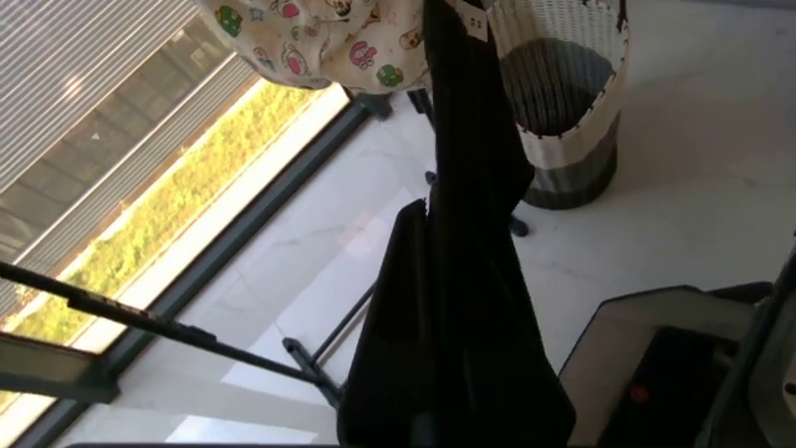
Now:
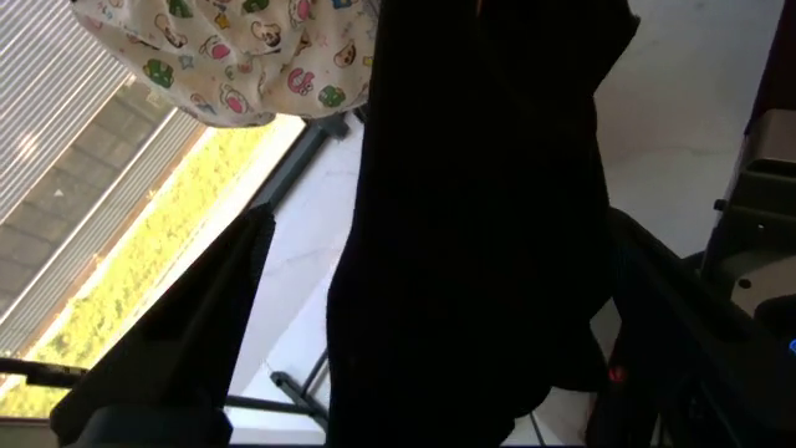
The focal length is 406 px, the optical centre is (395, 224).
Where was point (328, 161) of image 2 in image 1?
[366, 141]
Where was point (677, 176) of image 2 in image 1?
[721, 201]
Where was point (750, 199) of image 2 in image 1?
out of view
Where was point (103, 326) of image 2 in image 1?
[121, 270]
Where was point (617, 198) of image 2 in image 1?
[654, 215]
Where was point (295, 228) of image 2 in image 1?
[324, 202]
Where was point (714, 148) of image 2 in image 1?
[765, 178]
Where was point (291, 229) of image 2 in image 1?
[320, 203]
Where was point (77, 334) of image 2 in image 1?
[96, 274]
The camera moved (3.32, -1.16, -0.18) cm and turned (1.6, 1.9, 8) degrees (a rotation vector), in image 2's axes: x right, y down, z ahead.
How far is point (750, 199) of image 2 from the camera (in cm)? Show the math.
In image 1: out of view, so can't triangulate
Depth by eye ≈ 29.2 cm
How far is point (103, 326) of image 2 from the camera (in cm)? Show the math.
In image 1: (121, 270)
Lens distortion: small
Without the rotation = (121, 270) rotated by (-1.6, -1.9, -8) degrees = (110, 322)
Parallax in x = 110 - 103 = 7 px, too small to triangulate
Depth by eye ≈ 210.0 cm
